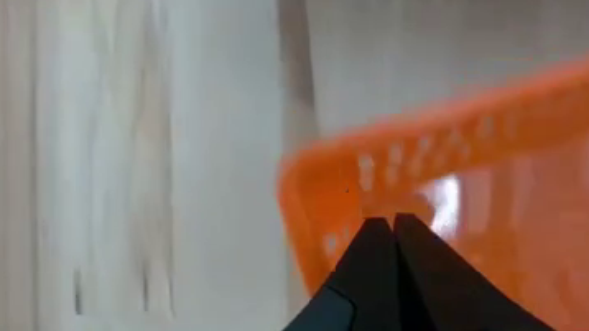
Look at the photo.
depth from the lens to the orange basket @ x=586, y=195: 180 millimetres
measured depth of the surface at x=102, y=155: 216 millimetres
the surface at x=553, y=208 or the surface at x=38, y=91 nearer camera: The surface at x=553, y=208
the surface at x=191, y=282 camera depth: 211 millimetres
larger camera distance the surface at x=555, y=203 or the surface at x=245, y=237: The surface at x=245, y=237
